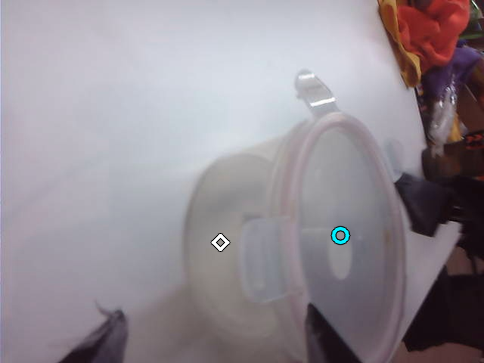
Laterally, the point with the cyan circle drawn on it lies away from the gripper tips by 6.8 centimetres right.
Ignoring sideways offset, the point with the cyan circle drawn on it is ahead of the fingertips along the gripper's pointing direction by 11.3 centimetres.
